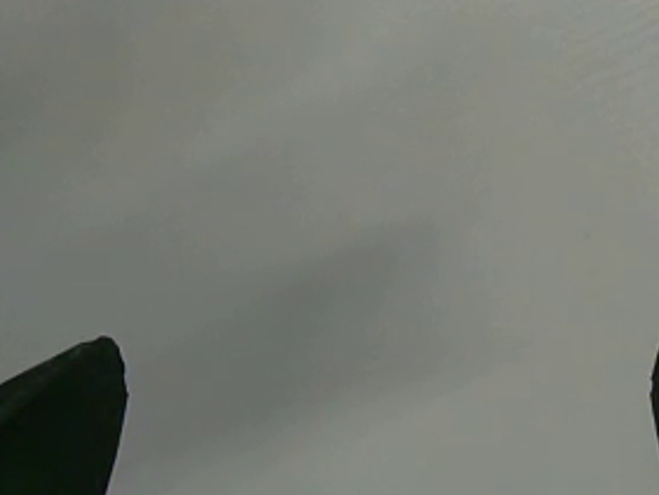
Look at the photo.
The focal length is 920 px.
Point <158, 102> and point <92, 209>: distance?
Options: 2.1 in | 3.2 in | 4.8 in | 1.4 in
1.4 in
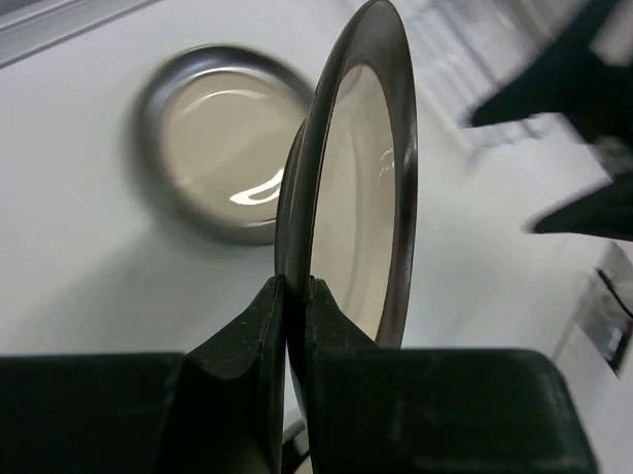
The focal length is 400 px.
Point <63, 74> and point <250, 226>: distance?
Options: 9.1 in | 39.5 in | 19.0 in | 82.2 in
9.1 in
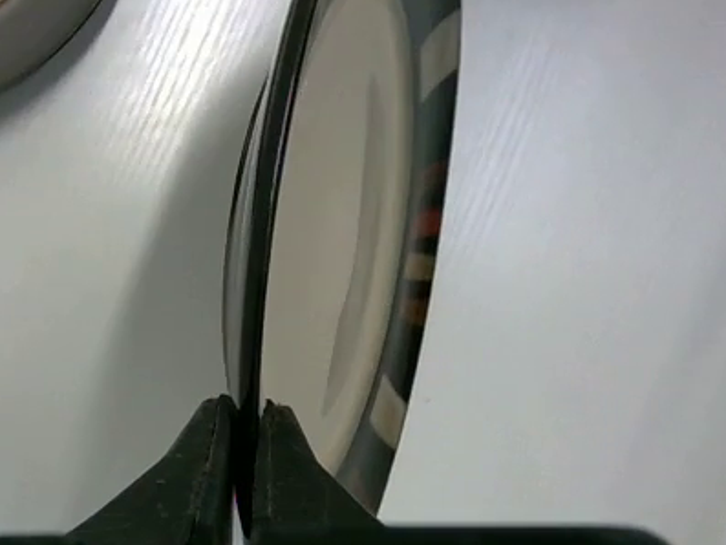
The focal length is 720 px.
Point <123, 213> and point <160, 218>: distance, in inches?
0.6 in.
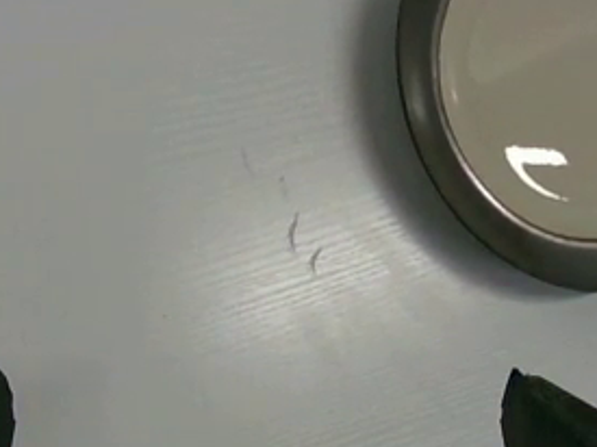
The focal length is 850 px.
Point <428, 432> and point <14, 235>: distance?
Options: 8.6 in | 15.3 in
8.6 in
